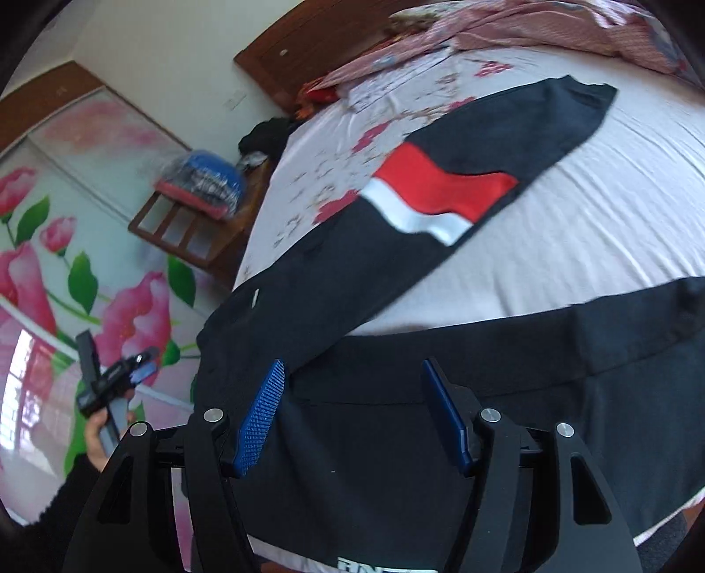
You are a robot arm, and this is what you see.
1. Depth reading at point (386, 249)? Tell me briefly.
30.2 centimeters from the camera.
2. So how far away from us is point (492, 165) in this picture? Tell me briefly.
Roughly 24.5 centimeters from the viewpoint.
3. camera to point (215, 125) distance pls
Tell me briefly.
The camera is 153.2 centimeters from point (215, 125).
